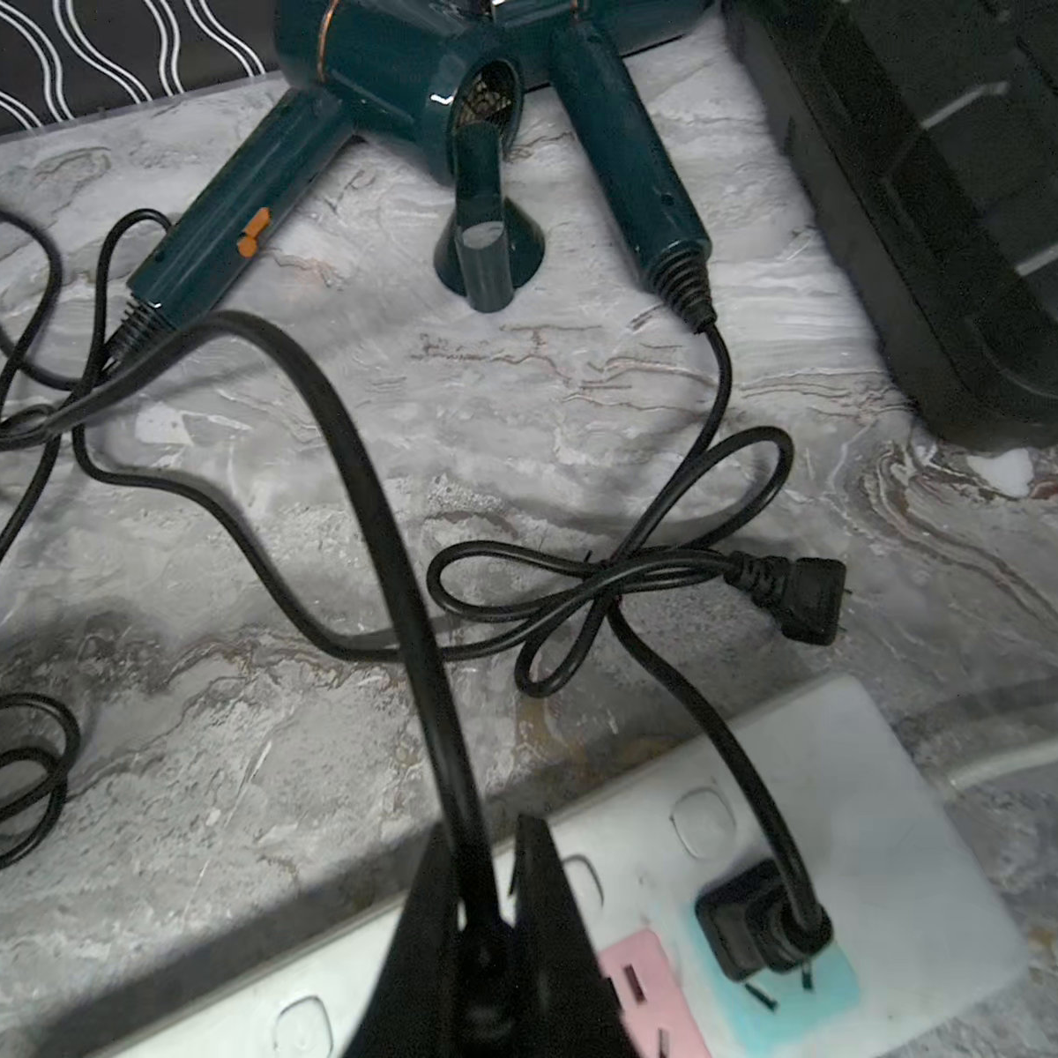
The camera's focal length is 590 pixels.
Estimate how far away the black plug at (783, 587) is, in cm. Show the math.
Real span ≈ 2.5 cm
Opposite edges: (781, 629), (786, 558)
Apparent span = √((786 - 781)² + (629 - 558)²) = 71 px
Distance from the camera = focal length × real span / apparent span = 590 × 2.5 / 71 = 20.8 cm
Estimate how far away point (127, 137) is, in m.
0.37
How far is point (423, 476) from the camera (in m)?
0.26
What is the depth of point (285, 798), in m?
0.22
